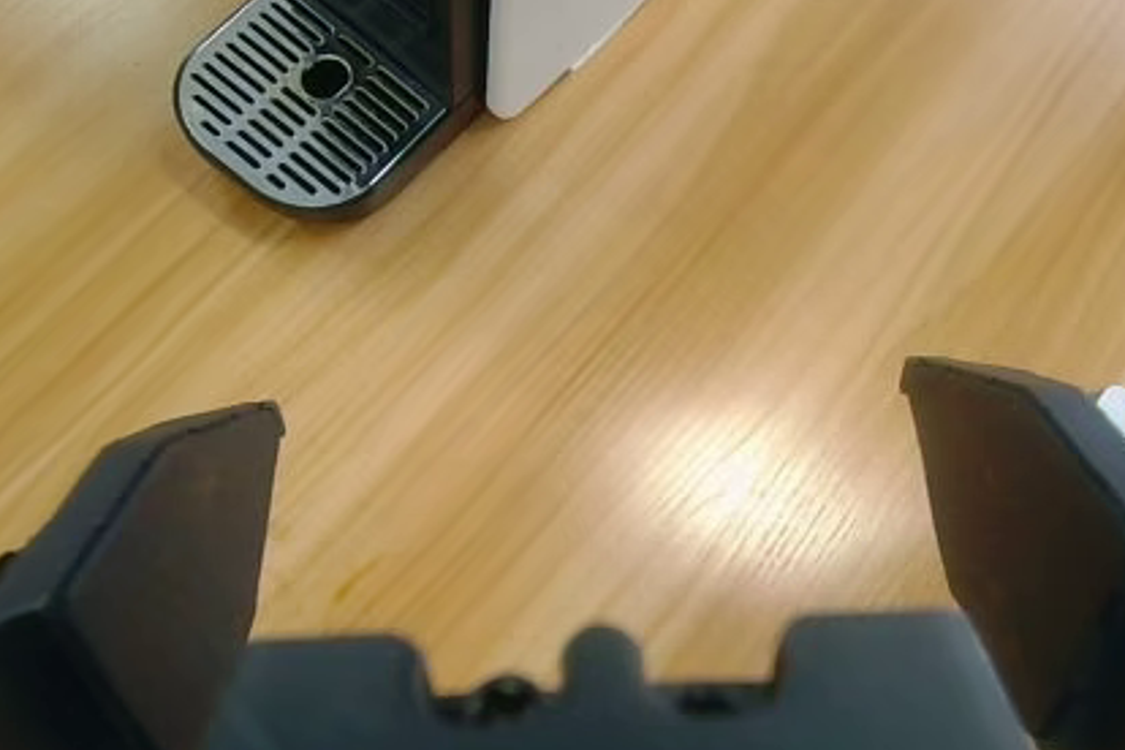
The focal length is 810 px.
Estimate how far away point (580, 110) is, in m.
0.34
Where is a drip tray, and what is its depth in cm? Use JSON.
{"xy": [289, 99], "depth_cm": 29.7}
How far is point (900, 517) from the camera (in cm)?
33.0
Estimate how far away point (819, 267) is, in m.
0.35
